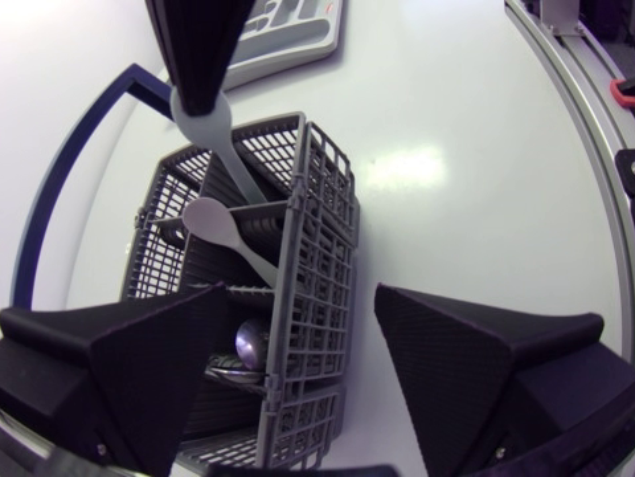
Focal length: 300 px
(1) Could you tell me how far apart pixel (343,204) and the white plastic spoon at pixel (214,221) really are?
A. 4.1 cm
B. 9.0 cm
Solution: B.
(2) How far into the scene is the white plastic spoon at pixel (214,221), counting from the camera?
A. 40.5 cm
B. 60.5 cm
C. 27.1 cm
D. 18.1 cm
Solution: D.
(3) does pixel (343,204) sit further than 30 cm away from the lens
A. No
B. Yes
Solution: A.
(4) distance from camera to pixel (48,293)?
A. 73.3 cm
B. 45.8 cm
Solution: B.
